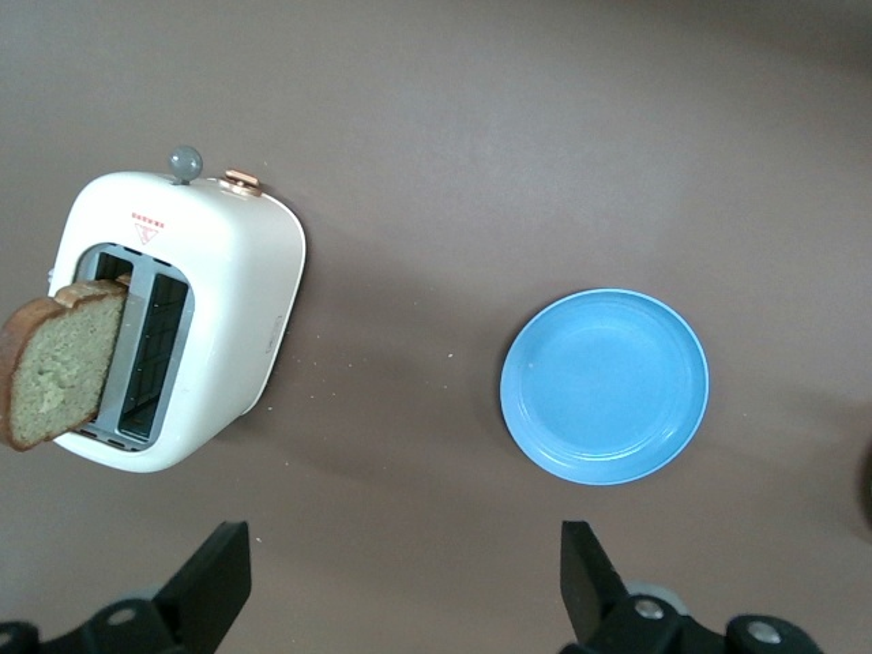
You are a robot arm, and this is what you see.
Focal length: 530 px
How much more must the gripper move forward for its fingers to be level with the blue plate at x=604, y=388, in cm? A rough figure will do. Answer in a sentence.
The approach depth from the fingertips to the blue plate at x=604, y=388 is about 37 cm.
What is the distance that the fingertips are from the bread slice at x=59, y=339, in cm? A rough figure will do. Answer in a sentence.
The bread slice at x=59, y=339 is located 29 cm from the end effector's fingertips.
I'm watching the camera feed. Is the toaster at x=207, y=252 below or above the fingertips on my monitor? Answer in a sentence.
The toaster at x=207, y=252 appears above the fingertips in the image.
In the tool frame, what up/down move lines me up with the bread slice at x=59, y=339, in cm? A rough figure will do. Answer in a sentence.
The up/down move of the end effector in its own frame that lines it up with the bread slice at x=59, y=339 is 4 cm up.
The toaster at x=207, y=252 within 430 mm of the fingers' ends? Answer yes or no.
yes
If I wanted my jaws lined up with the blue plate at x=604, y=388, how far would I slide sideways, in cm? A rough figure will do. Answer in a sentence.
The side offset from the fingertips to the blue plate at x=604, y=388 works out to 17 cm to the right.
